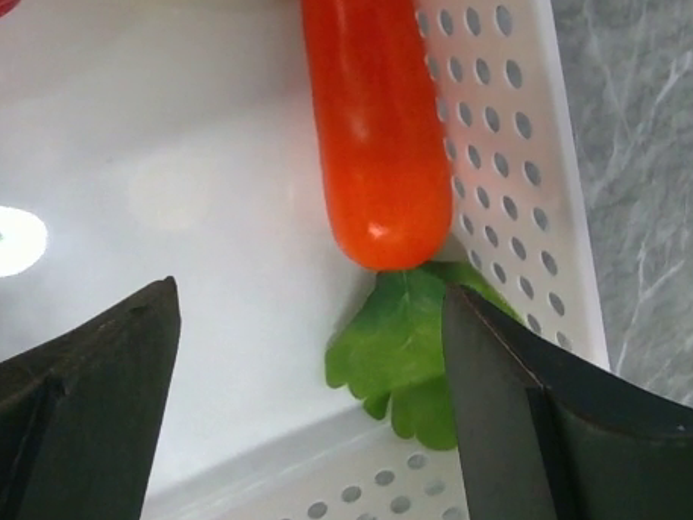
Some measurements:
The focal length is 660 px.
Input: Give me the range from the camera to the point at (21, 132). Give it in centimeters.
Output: 20.4 cm.
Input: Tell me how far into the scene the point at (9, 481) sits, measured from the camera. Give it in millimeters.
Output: 74 mm.
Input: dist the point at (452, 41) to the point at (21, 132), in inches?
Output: 5.4 in.
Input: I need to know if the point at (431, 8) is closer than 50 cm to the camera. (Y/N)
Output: Y.
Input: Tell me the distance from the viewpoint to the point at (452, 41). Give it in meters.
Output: 0.198 m.
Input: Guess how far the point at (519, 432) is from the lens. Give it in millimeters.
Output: 89 mm.
